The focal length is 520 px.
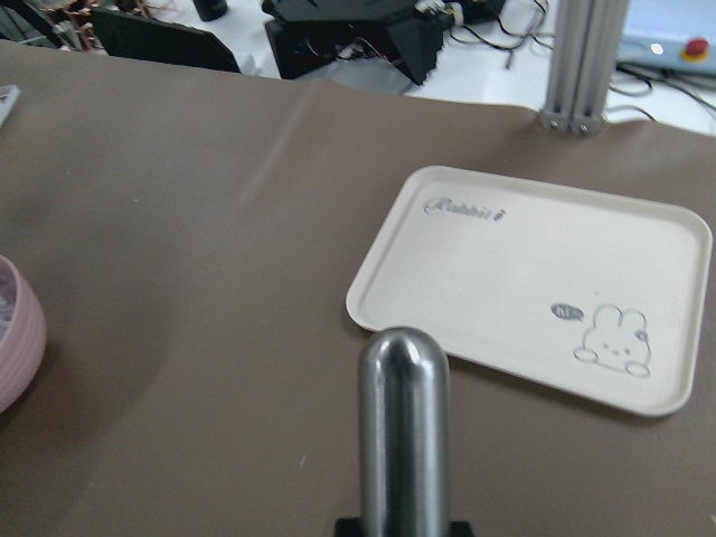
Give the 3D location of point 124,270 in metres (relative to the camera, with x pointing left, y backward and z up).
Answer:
(0.283, -0.624, -0.004)

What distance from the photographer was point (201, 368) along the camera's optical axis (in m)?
0.52

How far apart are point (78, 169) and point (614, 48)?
0.71m

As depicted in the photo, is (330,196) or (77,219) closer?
(330,196)

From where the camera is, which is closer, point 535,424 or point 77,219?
point 535,424

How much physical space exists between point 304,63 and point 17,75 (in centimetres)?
54.6

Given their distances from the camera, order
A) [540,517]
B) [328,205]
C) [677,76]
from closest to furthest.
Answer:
1. [540,517]
2. [328,205]
3. [677,76]

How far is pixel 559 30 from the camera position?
518 mm

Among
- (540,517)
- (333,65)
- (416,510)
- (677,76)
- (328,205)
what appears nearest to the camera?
(416,510)

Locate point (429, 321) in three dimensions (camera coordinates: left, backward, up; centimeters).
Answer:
(-6.7, -50.0, -5.3)

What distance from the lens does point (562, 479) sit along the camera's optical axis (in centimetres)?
40.1

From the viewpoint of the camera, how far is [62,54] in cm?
98.4

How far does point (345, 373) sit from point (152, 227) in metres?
0.34

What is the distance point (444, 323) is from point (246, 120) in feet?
1.44

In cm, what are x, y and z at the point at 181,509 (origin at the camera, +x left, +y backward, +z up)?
(15.3, -44.6, -21.0)

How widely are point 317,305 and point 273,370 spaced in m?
0.08

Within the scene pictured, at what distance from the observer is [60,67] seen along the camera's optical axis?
0.95 meters

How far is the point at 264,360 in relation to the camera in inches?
20.21

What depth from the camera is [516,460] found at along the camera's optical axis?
1.362 feet

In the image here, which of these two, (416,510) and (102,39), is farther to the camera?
(102,39)

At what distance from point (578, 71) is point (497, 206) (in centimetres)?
16.3

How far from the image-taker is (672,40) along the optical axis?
29.20 inches

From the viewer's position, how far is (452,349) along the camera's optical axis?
0.47m
